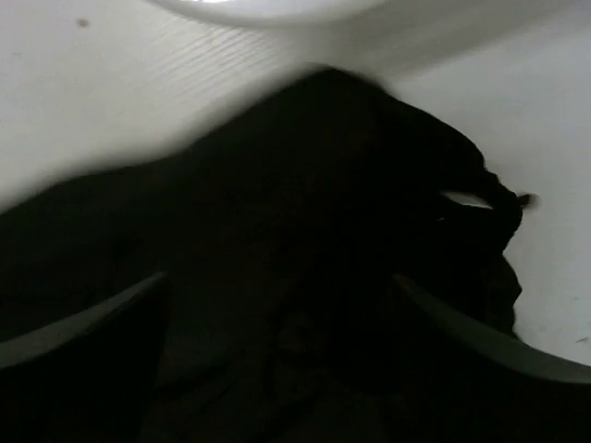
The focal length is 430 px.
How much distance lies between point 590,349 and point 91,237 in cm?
38.9

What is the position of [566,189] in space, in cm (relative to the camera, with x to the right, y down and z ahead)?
(18.2, -2.2, 28.4)

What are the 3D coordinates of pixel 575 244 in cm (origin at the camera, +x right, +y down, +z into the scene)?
(19.7, 1.6, 29.6)

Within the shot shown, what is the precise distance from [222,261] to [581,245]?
0.839 feet

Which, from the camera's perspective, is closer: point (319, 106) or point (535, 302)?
point (319, 106)

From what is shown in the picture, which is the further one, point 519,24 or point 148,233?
point 148,233

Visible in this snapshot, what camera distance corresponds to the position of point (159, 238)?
1.016 ft

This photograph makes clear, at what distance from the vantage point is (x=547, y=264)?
0.303 m

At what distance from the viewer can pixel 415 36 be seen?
0.865ft

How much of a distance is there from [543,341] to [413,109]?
0.684ft

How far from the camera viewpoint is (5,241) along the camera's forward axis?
0.330m

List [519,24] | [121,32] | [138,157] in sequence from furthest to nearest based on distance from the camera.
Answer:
[138,157]
[121,32]
[519,24]

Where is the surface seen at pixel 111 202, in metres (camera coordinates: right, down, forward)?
(-0.135, -0.014, 0.311)

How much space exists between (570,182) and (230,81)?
0.237m

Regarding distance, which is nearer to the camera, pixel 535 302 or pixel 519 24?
pixel 519 24

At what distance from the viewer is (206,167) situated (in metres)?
0.294

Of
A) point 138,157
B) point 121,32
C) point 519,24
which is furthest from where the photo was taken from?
point 138,157

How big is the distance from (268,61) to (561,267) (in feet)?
0.824

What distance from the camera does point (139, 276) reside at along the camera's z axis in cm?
31.9

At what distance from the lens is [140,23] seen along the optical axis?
0.918 ft

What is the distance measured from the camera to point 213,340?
33.0 cm

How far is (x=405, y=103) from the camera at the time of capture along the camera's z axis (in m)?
0.276

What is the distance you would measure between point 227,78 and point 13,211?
7.93 inches
